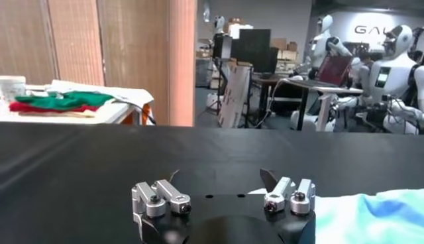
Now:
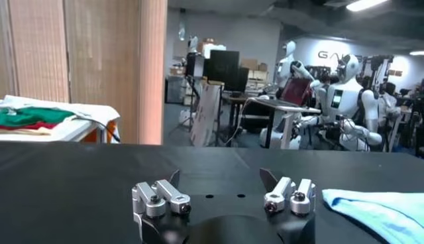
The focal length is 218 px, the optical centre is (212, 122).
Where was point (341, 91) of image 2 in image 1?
[388, 69]
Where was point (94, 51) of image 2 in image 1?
[125, 35]
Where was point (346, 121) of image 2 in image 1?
[394, 101]
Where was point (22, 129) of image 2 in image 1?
[70, 112]
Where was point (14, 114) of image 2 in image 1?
[62, 98]
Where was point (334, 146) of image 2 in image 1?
[375, 130]
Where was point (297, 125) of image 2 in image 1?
[333, 107]
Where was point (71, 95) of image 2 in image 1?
[106, 80]
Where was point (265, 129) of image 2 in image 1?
[297, 112]
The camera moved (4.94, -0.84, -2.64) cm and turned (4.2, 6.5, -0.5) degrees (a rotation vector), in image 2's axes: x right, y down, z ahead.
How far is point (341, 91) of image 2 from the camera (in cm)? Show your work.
Same point in image 1: (388, 69)
Lens distortion: small
Without the rotation = (388, 69) rotated by (-4.2, -6.5, 0.5) degrees = (349, 90)
Shift in x = 349 - 341 = 8 px, too small to triangulate
Depth by eye ≈ 188.0 cm
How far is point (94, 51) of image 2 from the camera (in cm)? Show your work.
Same point in image 1: (125, 35)
Lens distortion: small
Without the rotation = (125, 35) rotated by (-4.2, -6.5, 0.5) degrees = (98, 48)
Shift in x = 98 - 94 = 4 px, too small to triangulate
Depth by eye ≈ 159.8 cm
